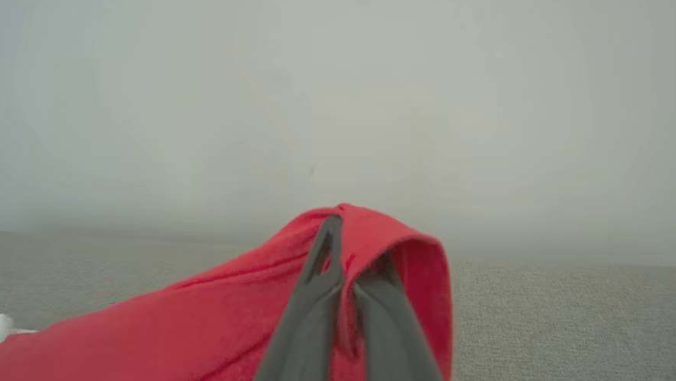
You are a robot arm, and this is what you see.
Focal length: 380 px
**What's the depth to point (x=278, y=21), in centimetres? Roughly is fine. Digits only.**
39

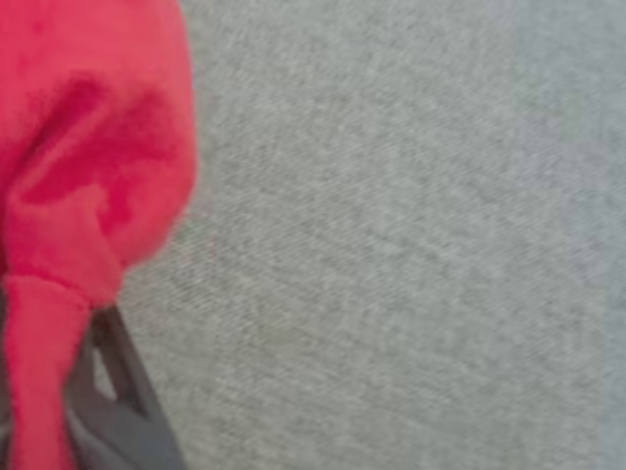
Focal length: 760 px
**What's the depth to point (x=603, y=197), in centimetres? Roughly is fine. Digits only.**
18

